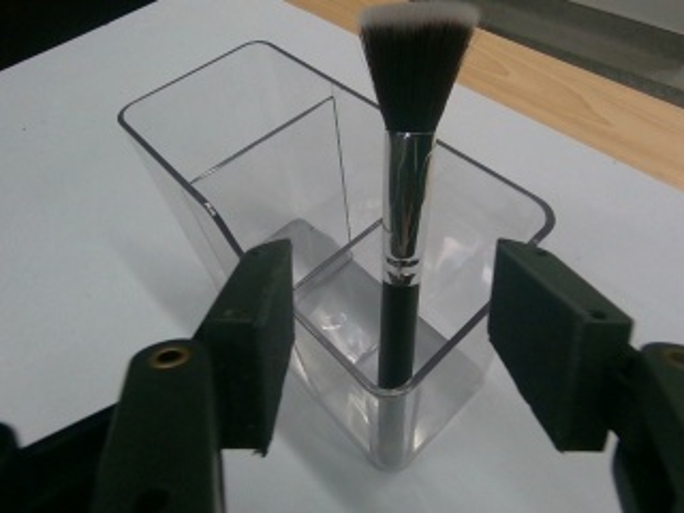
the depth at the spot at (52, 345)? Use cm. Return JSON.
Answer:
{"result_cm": 22.2}
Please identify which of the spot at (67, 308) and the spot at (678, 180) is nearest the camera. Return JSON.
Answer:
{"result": "spot at (67, 308)"}
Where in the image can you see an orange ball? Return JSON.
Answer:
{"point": null}
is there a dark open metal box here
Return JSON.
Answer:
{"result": false}
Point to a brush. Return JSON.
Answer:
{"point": [402, 214]}
